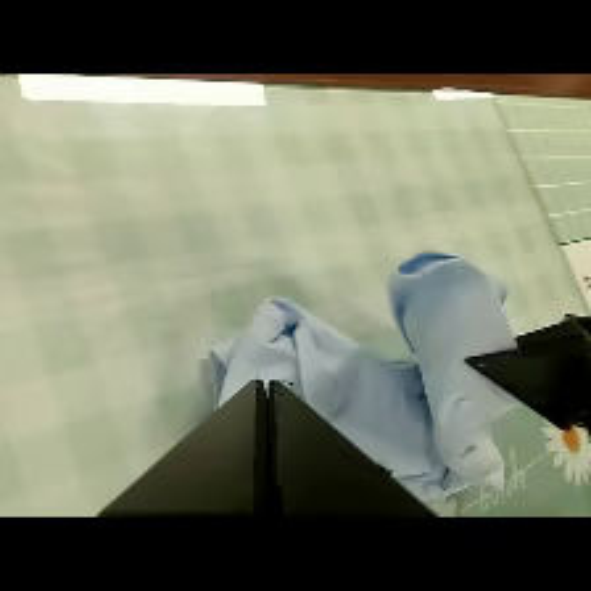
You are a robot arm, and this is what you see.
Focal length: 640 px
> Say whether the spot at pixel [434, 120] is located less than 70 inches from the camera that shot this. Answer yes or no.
Yes
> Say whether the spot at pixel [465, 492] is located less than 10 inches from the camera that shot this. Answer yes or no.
No
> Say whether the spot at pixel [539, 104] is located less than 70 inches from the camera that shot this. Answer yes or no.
Yes
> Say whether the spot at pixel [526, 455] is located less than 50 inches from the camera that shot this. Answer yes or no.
Yes
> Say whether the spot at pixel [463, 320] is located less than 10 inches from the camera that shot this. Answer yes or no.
No
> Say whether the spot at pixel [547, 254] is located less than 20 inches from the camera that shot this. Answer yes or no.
No
